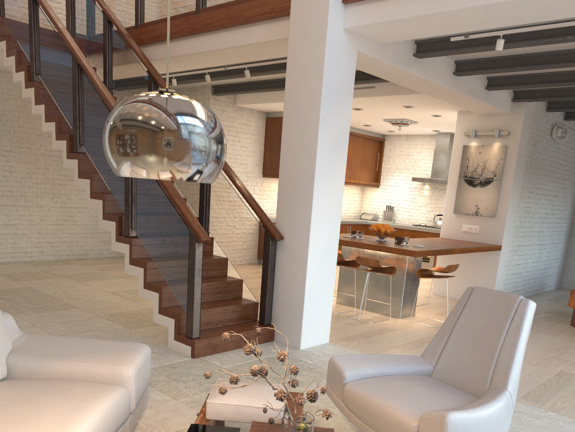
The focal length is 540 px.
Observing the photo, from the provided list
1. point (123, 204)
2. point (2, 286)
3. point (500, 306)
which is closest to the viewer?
point (500, 306)

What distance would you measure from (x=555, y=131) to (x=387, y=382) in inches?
276

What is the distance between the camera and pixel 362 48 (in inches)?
206

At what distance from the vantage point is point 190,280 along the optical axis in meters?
4.54

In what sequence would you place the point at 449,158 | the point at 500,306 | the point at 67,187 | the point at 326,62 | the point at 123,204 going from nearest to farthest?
the point at 500,306 < the point at 326,62 < the point at 123,204 < the point at 67,187 < the point at 449,158

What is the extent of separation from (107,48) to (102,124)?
1969mm

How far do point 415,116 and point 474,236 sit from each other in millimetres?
2347

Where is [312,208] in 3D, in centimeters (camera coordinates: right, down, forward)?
(22, -6, 494)

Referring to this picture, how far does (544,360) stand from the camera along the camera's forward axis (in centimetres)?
527

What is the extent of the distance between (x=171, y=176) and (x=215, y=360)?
341cm

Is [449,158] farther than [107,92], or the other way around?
[449,158]

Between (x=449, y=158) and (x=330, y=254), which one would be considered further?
(x=449, y=158)

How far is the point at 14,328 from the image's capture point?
123 inches

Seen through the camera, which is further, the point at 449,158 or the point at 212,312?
the point at 449,158

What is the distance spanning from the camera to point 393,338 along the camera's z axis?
5.69m

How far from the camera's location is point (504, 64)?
20.3ft

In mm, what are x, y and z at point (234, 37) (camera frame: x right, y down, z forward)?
(-540, -1794, 5950)

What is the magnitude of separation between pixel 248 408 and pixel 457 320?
1.47m

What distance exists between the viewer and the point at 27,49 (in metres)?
6.63

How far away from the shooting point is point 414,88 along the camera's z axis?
6.72 metres

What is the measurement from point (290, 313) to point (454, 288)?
420 cm

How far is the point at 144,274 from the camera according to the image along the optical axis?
5002 millimetres

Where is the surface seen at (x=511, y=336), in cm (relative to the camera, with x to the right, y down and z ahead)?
(127, 67, 295)
